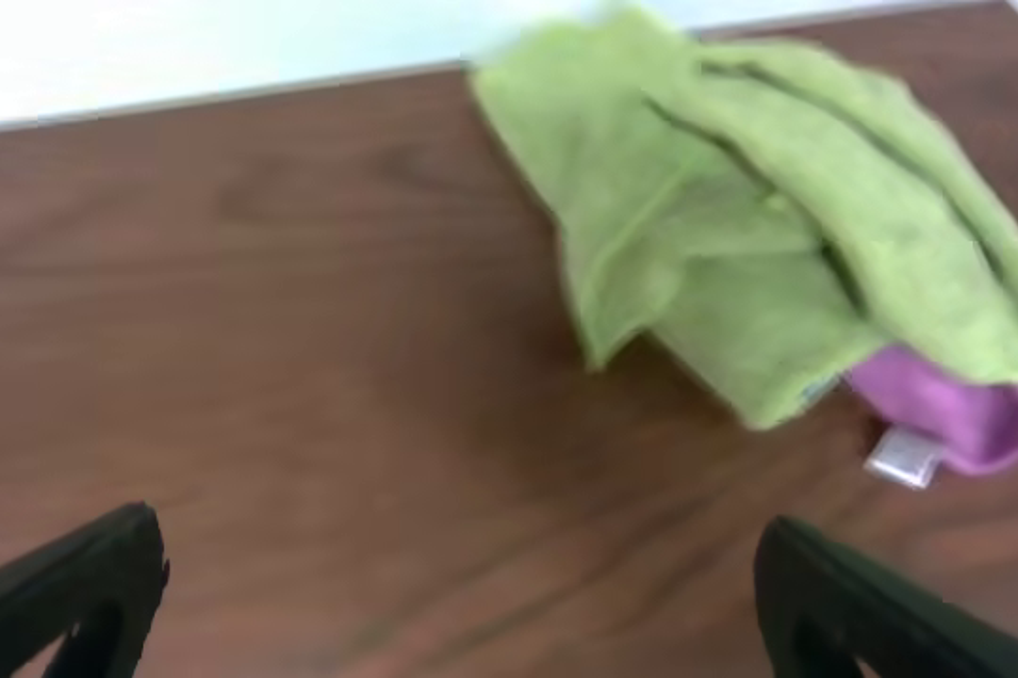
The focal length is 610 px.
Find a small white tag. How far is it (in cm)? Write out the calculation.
Location: (905, 454)
Edge pixels: (895, 481), (914, 433)
Size in pixels = √((914 - 895)² + (481 - 433)²) = 52 px
True size ≈ 2.3 cm
Depth = focal length × true size / size in pixels = 610 × 2.3 / 52 = 27.0 cm
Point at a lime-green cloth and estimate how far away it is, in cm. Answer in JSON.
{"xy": [792, 236], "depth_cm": 26.0}
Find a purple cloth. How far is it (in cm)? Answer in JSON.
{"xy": [985, 420], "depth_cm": 25.5}
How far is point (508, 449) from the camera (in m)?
0.28
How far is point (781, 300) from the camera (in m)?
0.26
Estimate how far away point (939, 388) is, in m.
0.26
